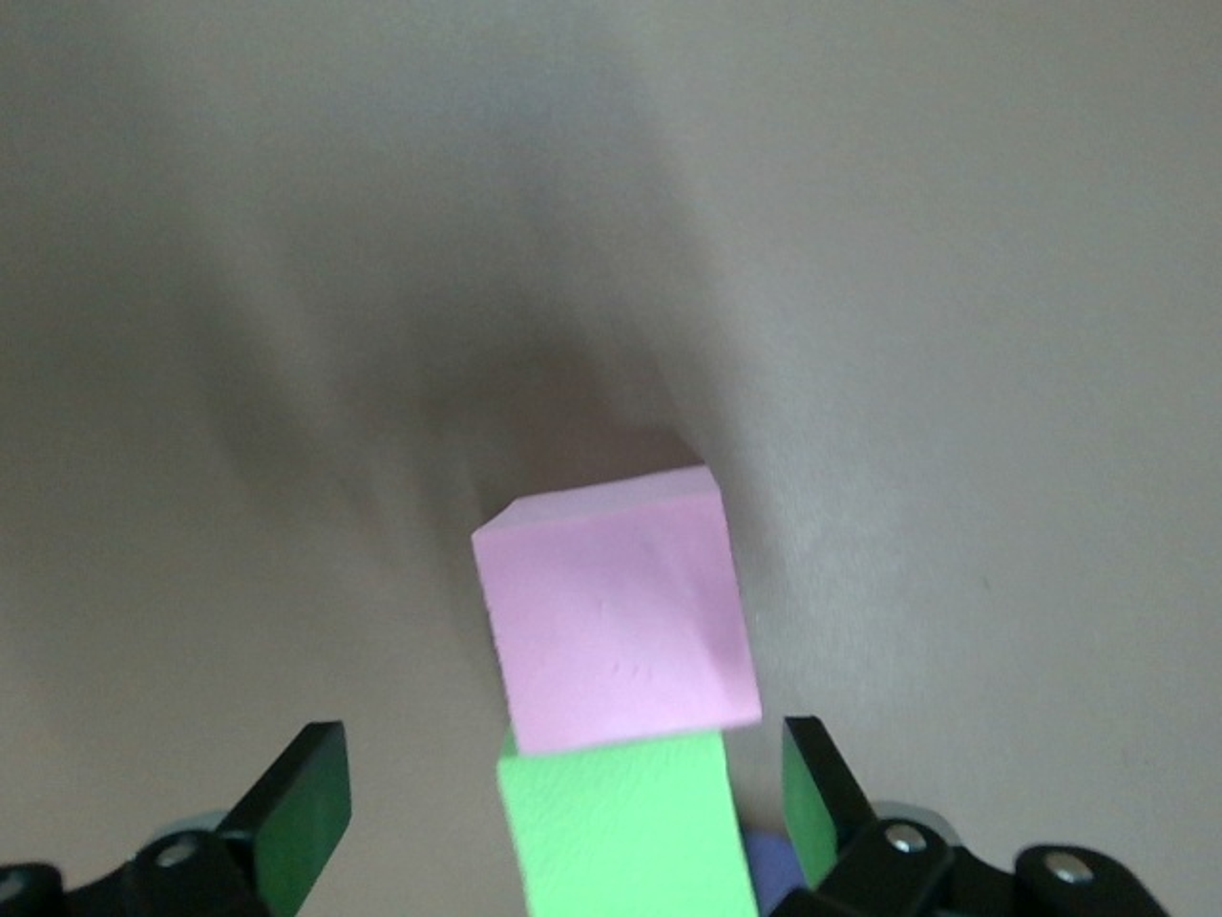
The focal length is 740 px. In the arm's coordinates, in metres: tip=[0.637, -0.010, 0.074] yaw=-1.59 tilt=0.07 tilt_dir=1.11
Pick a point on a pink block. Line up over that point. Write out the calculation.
Pink block: at (608, 581)
Where the gripper would land: (574, 702)
Gap right in the picture ≈ 0.008 m
Gap up in the picture ≈ 0.029 m
Picture right, in the arm's axes = (cos(yaw), sin(yaw)) = (cos(-1.59), sin(-1.59)) = (-0.019, -1.000)
Picture up, in the arm's axes = (-sin(yaw), cos(yaw)) = (1.000, -0.019)
Move = gap right * picture right + gap up * picture up = 0.008 * (-0.019, -1.000) + 0.029 * (1.000, -0.019) = (0.029, -0.009) m
Goal = tip + move = (0.637, -0.010) + (0.029, -0.009) = (0.666, -0.019) m
Distance to move = sqrt(0.029^2 + (-0.009)^2) = 0.030 m
Lined up to begin with (within 0.02 m)? 0.030 >= 0.02, so no
